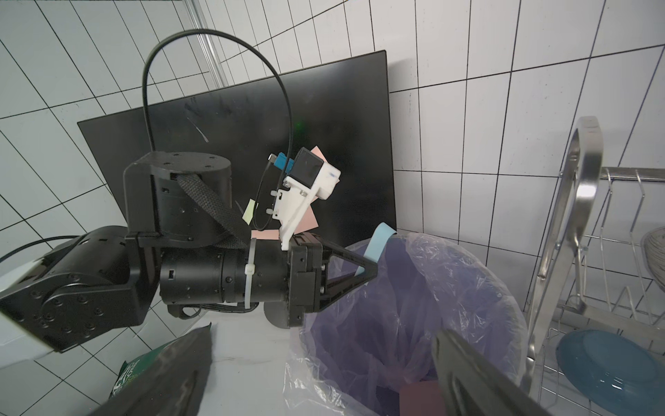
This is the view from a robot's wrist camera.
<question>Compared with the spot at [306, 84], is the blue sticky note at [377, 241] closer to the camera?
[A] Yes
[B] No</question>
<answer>A</answer>
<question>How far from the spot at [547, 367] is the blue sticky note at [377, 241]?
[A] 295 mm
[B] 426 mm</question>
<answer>B</answer>
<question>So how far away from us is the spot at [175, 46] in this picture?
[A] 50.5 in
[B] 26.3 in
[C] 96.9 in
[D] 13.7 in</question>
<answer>B</answer>
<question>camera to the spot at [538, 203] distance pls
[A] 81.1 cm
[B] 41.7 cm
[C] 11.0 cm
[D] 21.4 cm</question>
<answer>B</answer>
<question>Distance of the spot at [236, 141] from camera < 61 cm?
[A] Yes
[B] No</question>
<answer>A</answer>
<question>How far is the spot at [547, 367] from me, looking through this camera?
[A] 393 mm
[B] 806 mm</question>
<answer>A</answer>
